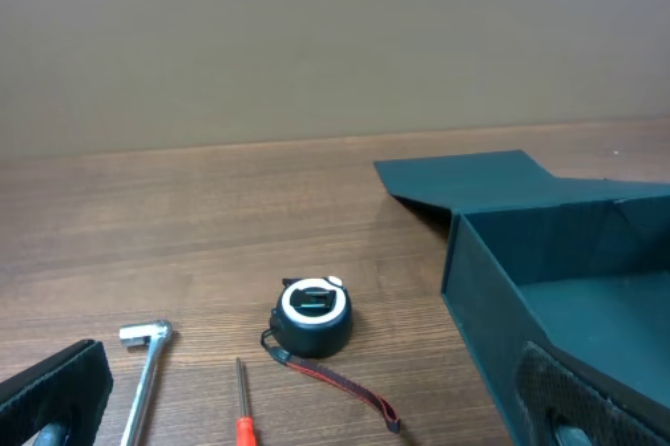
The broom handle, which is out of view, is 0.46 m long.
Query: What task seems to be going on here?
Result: Putting tools into a box
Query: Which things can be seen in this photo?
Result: A metal wrench, a screwdriver, a round device with a wrist strap, an open box, two gripper fingers, a wooden surface and a wall are in view.
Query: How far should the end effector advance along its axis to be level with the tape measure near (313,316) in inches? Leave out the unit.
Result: 6.2
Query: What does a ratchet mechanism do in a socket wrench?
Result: It lets the handle swing back freely while turning the fastener in only one direction.
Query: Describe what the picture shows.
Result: A few hand tools lie on a wooden surface beside an open dark teal box, with a gripper's black fingers at the lower edges.
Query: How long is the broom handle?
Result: The broom handle is 0.46 m long.
